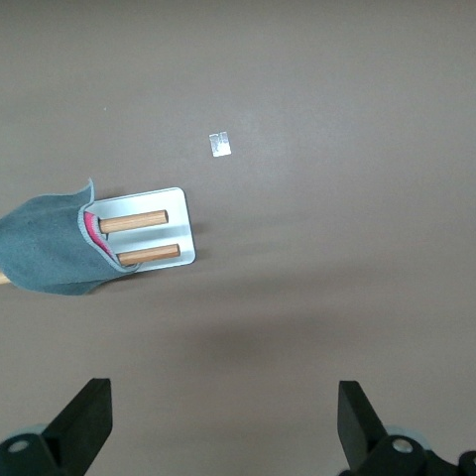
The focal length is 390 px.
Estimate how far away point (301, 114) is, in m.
0.517
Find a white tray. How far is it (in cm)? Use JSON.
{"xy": [170, 198], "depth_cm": 52.7}
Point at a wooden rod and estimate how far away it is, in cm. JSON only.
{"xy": [121, 223], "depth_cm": 40.3}
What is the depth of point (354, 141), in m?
0.521
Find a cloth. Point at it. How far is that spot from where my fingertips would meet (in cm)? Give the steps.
Where the fingertips would meet: at (226, 387), depth: about 16.4 cm
Cloth: at (42, 245), depth: about 39.3 cm
Ahead = object depth - fingertip depth = 39.3 - 16.4 = 22.9 cm
Right of the fingertips: about -20.4 cm
Down from the fingertips: about -5.9 cm
Straight-line distance = sqrt(ahead^2 + right^2 + down^2) = sqrt(22.9^2 + (-20.4)^2 + (-5.9)^2) = 31.2 cm
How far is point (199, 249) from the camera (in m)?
0.537
